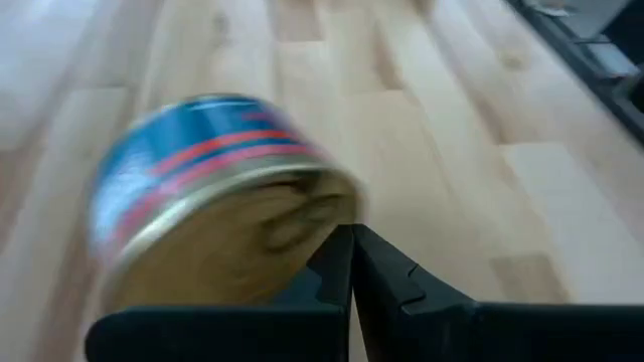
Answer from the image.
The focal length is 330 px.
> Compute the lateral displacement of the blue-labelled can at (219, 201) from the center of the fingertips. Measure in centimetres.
3.5 centimetres left
